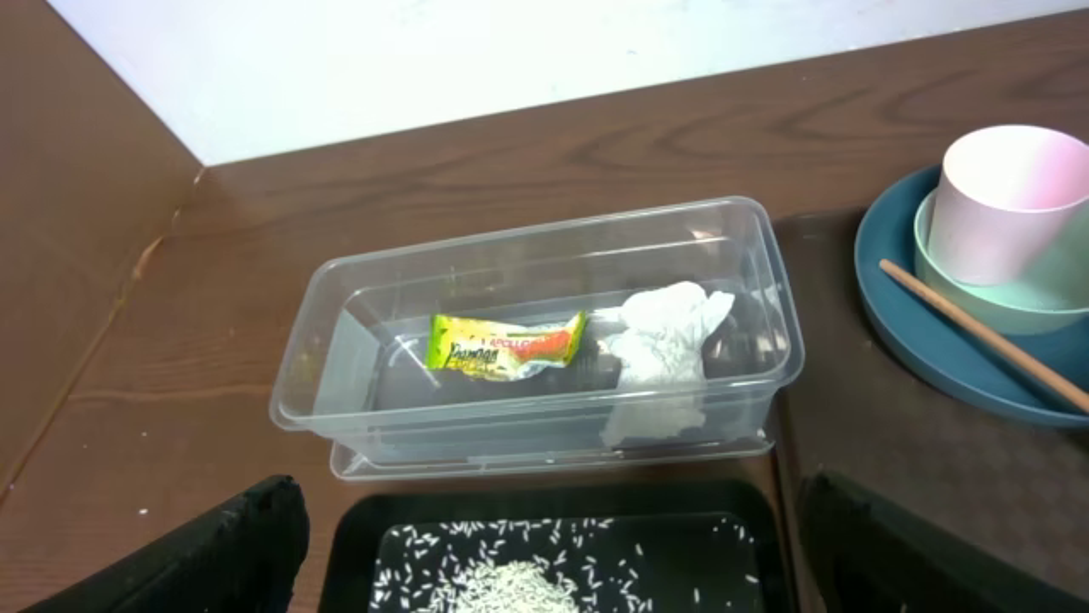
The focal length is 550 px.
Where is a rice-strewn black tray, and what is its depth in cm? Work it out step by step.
Position in the image: (701, 525)
Opposite edges: (334, 547), (778, 547)
Size in pixels = 778 - 334 = 444 px
Real size ≈ 28.1 cm
Distance from the camera = focal length × real size / size in pixels = 550 × 28.1 / 444 = 34.8 cm
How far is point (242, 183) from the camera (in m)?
0.701
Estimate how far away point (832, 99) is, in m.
0.525
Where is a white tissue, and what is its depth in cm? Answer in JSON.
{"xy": [671, 315], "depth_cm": 39.4}
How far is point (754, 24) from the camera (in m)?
0.543
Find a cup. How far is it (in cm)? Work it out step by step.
Position in the image: (1011, 196)
Opposite edges: (997, 283), (1023, 127)
Size in pixels = √((1023 - 997)² + (283 - 127)²) = 158 px
Real size ≈ 9.7 cm
Distance from the camera = focal length × real size / size in pixels = 550 × 9.7 / 158 = 33.8 cm
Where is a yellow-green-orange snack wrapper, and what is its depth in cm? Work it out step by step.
Position in the image: (501, 351)
Opposite edges: (505, 324), (506, 380)
Size in pixels = √((506 - 505)² + (380 - 324)²) = 56 px
Real size ≈ 4.5 cm
Distance from the camera = focal length × real size / size in pixels = 550 × 4.5 / 56 = 44.2 cm
